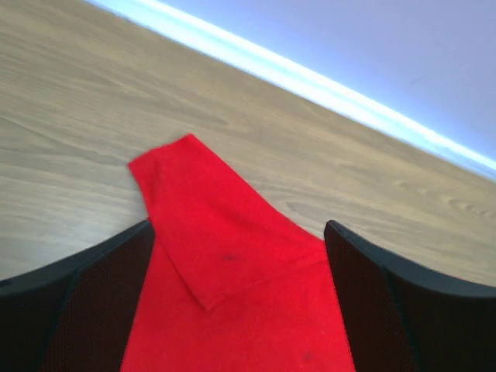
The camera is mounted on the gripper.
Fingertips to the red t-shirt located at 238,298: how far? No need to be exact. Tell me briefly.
approx 0.17 meters
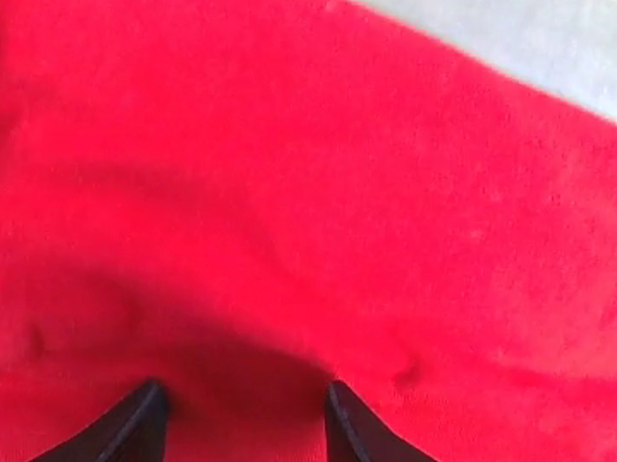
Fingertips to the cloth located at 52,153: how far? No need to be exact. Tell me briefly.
approx 0.06 meters
